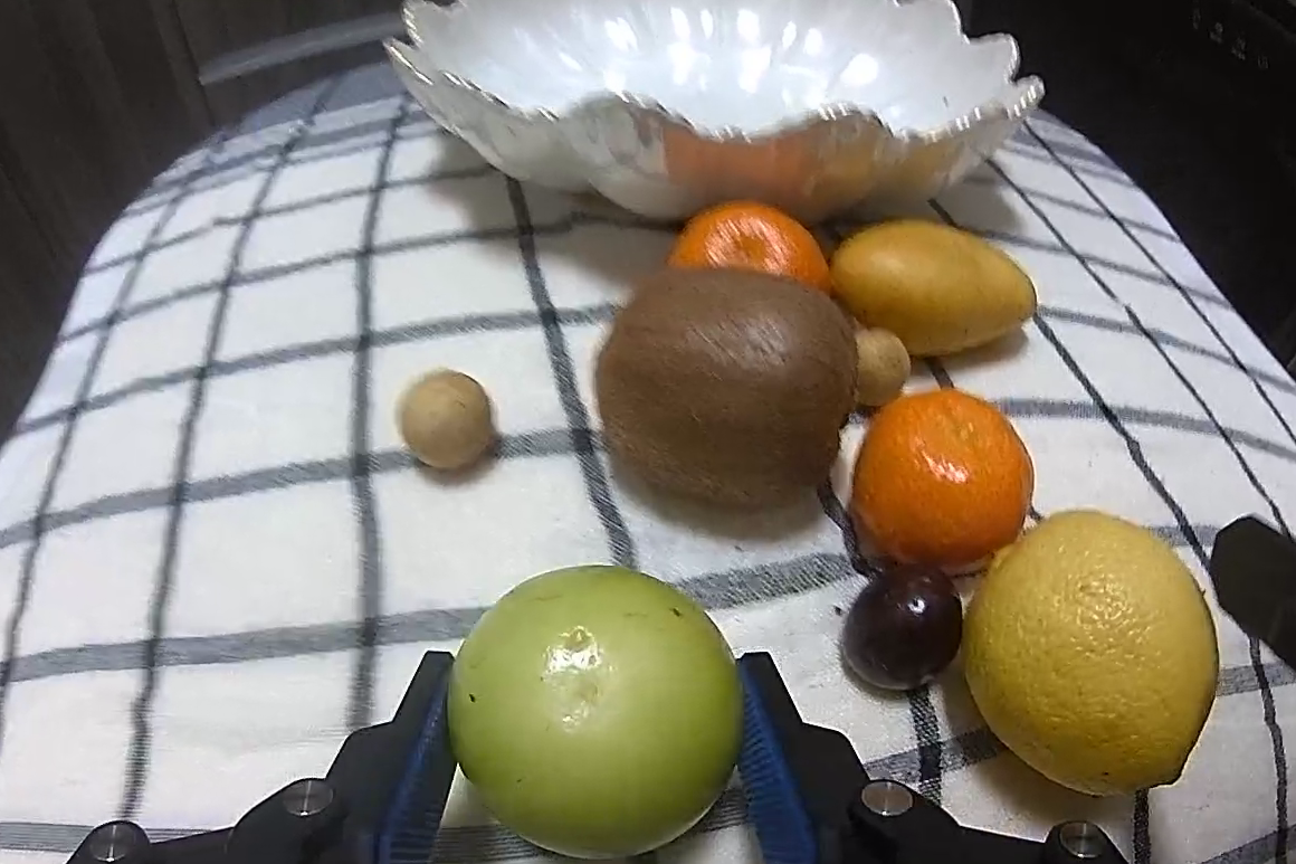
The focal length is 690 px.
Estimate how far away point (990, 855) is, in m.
0.065
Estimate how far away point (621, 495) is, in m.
0.176
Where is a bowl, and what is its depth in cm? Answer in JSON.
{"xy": [716, 59], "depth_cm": 33.2}
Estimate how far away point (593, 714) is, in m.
0.088
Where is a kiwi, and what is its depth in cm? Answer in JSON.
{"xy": [727, 389], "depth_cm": 14.1}
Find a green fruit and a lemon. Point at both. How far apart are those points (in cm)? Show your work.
Green fruit: pixel (596, 710), depth ≈ 8.9 cm
Lemon: pixel (1093, 652), depth ≈ 9.5 cm
Difference across the image ≈ 8.7 cm
Depth difference = 9.5 - 8.9 = 0.6 cm
Distance = √(difference across the image² + depth difference²) = √(8.7² + 0.6²) = 8.7 cm
